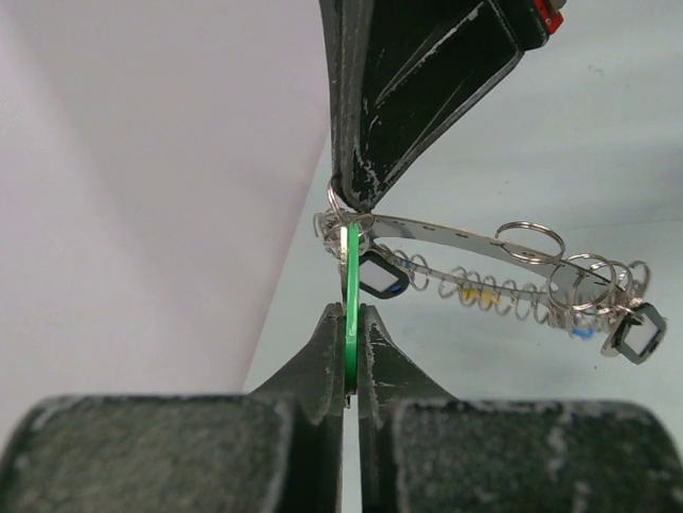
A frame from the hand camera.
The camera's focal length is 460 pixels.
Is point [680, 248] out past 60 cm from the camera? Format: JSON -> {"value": false}
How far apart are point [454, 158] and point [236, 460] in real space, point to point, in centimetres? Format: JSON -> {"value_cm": 54.5}
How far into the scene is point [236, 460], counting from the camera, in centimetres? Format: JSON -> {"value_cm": 3.2}
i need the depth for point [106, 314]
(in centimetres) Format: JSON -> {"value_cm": 56.4}
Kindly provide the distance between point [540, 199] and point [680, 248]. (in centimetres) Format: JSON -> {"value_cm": 13.0}
